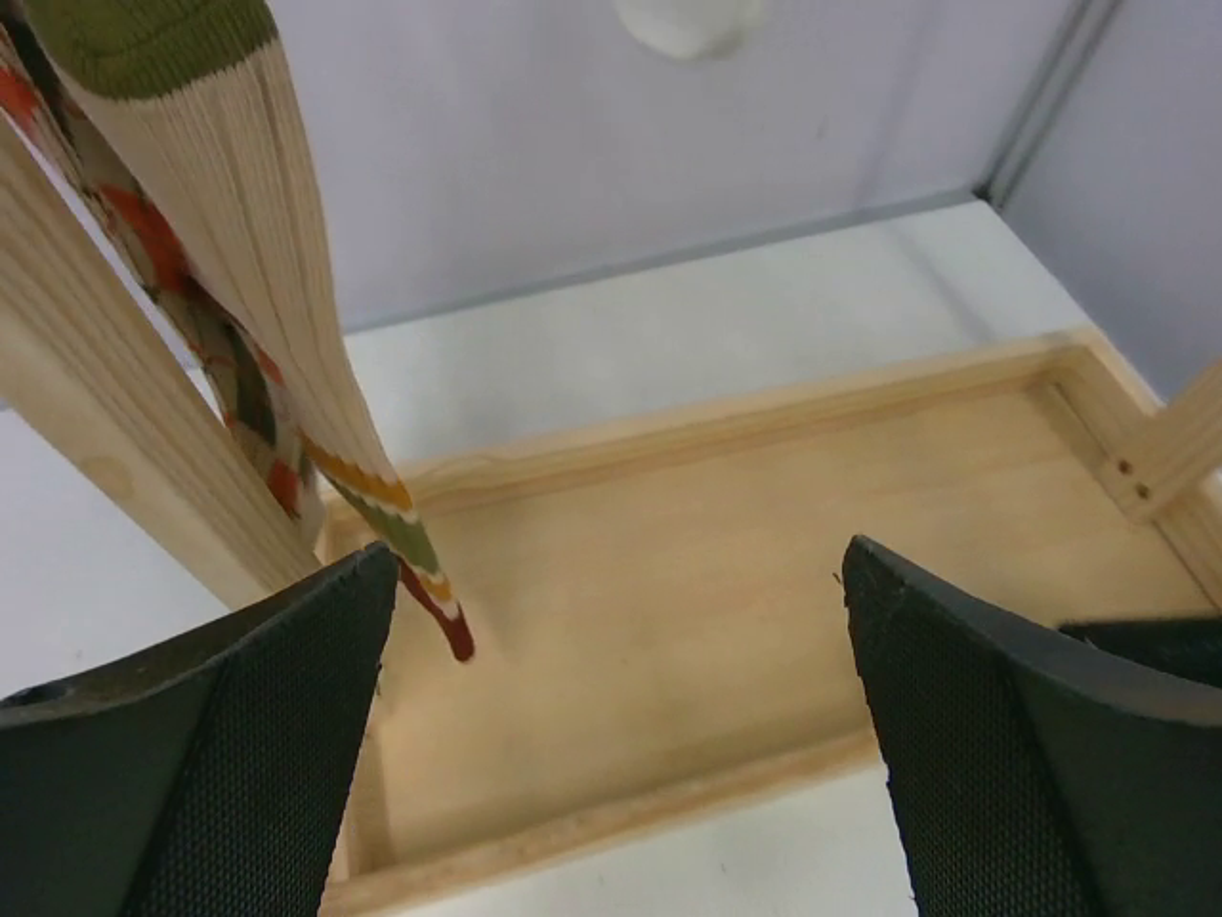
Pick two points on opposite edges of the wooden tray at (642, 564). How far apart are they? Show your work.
Actual size ≈ 23.1 cm
Edges: (690, 410), (805, 780)
Apparent size = √((805 - 690)² + (780 - 410)²) = 387 px
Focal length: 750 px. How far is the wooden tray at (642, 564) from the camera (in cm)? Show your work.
Distance from the camera = focal length × actual size / apparent size = 750 × 23.1 / 387 = 44.8 cm
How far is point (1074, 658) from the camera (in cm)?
9.5
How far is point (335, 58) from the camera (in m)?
0.442
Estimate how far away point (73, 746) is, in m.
0.064
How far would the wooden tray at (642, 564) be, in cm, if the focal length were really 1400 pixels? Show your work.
Distance from the camera = focal length × actual size / apparent size = 1400 × 23.1 / 387 = 83.6 cm
